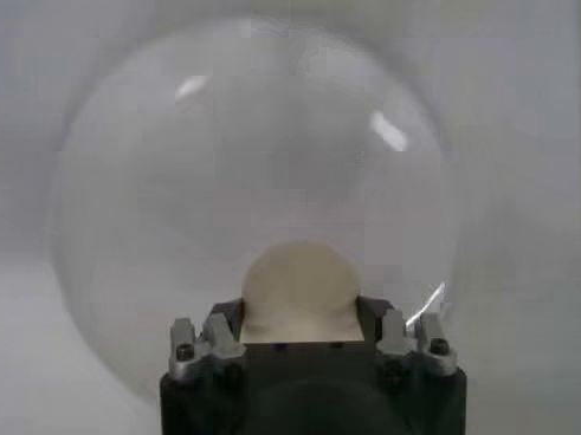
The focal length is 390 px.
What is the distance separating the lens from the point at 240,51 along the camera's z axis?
308 millimetres

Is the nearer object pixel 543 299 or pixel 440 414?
pixel 440 414

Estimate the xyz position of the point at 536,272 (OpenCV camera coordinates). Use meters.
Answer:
(0.230, 0.051, 0.360)

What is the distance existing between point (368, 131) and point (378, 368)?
22.3 cm

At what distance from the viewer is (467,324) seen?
34.4 cm

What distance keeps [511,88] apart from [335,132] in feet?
0.595

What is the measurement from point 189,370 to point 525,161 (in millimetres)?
355

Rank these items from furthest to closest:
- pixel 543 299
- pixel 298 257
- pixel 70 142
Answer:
pixel 543 299
pixel 70 142
pixel 298 257

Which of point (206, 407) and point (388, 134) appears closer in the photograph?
point (206, 407)

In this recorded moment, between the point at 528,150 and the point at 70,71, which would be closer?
the point at 70,71

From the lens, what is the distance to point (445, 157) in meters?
0.328

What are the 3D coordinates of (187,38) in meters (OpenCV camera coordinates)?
(-0.078, -0.135, 0.296)

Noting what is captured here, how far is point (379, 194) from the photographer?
0.332 metres

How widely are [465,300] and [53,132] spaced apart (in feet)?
1.221

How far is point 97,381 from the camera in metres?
0.299

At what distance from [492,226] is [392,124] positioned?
5.28 inches

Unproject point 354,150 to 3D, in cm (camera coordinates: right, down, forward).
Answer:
(5.4, -5.6, 33.0)

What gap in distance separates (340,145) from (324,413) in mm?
238

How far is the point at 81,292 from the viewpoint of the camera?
28.8 cm

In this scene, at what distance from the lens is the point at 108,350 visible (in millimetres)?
291

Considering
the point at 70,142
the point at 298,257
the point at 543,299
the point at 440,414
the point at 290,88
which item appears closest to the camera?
the point at 440,414

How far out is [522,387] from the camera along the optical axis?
1.147 ft

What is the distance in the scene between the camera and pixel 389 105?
32.5 centimetres
